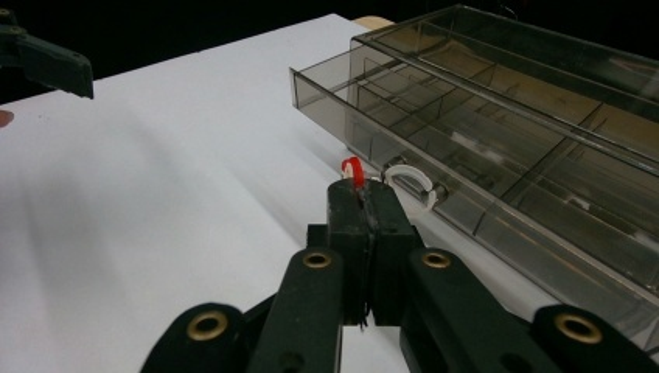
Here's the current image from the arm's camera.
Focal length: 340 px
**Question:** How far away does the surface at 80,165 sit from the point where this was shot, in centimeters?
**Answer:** The surface at 80,165 sits about 30.1 cm away.

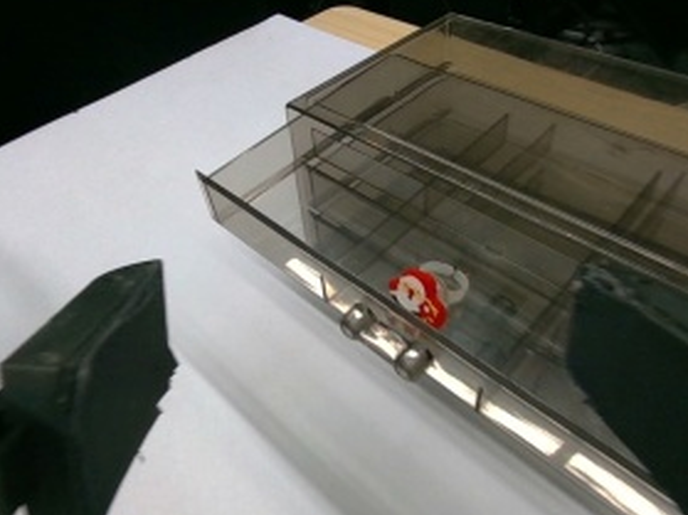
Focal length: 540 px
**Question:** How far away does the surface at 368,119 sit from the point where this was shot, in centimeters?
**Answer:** The surface at 368,119 sits about 29.2 cm away.

